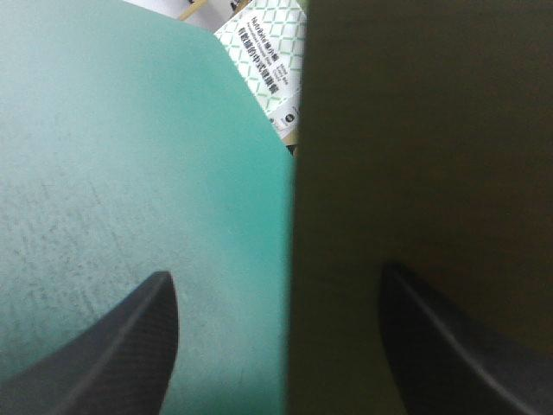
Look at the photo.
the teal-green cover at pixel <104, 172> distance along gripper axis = 310 mm
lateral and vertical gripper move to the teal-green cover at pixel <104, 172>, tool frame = Left 168 mm, then down 68 mm
